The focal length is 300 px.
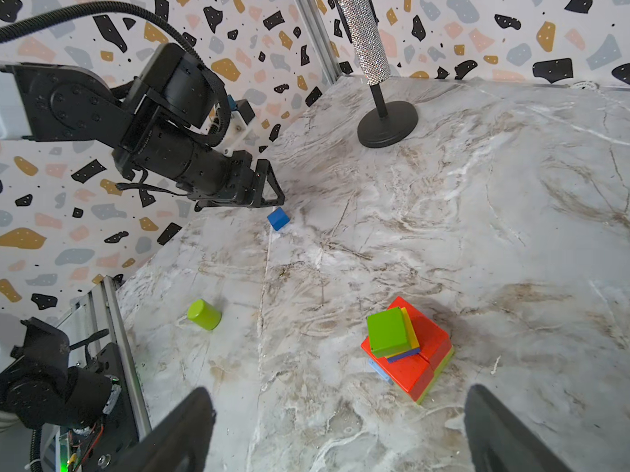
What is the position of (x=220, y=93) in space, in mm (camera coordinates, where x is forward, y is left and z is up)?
(352, 106, 152)

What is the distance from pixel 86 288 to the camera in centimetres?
70.0

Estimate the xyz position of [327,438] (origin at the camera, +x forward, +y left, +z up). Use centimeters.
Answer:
(30.0, -1.4, -18.5)

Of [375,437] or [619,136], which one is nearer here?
[375,437]

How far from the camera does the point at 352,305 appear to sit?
1.229ft

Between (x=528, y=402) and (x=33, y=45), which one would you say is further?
(x=33, y=45)

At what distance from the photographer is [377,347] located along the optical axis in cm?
23.5

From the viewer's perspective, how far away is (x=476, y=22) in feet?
1.594

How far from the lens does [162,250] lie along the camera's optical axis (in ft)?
2.191

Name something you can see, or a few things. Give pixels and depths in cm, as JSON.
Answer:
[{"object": "lime-green cube", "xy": [387, 331], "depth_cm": 23.8}, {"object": "blue cube", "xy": [277, 218], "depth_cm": 52.2}]

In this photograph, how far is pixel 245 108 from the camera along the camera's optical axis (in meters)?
0.451

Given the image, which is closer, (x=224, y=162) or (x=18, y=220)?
(x=224, y=162)

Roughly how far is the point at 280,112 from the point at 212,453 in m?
0.699

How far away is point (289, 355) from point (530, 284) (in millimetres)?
277

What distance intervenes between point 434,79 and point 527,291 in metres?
0.464

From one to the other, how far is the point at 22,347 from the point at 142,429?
6.36 inches

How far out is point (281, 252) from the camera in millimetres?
492

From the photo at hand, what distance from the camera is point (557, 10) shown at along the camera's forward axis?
15.56 inches
